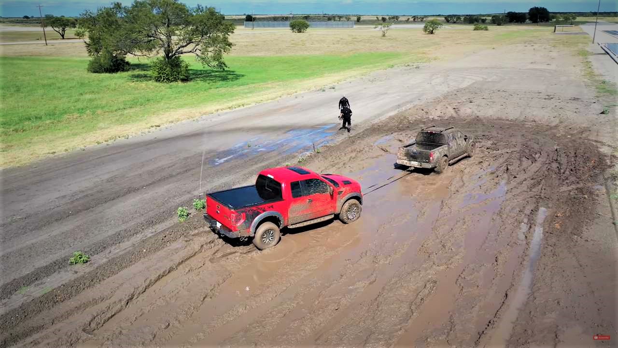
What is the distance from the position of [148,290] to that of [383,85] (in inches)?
1281

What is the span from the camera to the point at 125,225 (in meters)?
12.7

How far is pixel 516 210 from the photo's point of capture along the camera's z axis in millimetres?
13352

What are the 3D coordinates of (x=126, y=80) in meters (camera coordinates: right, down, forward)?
(-19.41, -9.95, 44.69)

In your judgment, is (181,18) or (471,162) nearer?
(471,162)

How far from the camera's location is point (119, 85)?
41562 mm

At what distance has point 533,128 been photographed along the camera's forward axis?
23.0m

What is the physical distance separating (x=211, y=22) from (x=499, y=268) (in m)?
39.5

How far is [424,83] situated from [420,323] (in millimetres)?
33989

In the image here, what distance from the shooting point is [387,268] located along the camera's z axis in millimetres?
10258

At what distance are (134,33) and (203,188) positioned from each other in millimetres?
31978

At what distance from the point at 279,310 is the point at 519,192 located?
10245mm

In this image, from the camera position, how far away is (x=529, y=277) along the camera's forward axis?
980cm

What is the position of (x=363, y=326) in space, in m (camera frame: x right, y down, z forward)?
(1.06, 2.99, 8.20)

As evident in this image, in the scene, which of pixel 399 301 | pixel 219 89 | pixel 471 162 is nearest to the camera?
pixel 399 301

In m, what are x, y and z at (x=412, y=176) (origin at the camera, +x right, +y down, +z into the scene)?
(4.13, 0.09, 16.73)

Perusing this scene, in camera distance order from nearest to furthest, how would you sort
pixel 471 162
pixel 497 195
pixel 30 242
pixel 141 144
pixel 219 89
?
pixel 30 242
pixel 497 195
pixel 471 162
pixel 141 144
pixel 219 89

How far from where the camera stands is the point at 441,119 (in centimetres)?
2622

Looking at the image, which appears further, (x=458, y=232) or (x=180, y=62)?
(x=180, y=62)

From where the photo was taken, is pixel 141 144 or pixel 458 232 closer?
pixel 458 232

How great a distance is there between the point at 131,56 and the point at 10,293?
217 feet

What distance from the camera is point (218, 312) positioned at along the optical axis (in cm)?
870

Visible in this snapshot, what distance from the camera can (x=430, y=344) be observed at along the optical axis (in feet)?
25.5
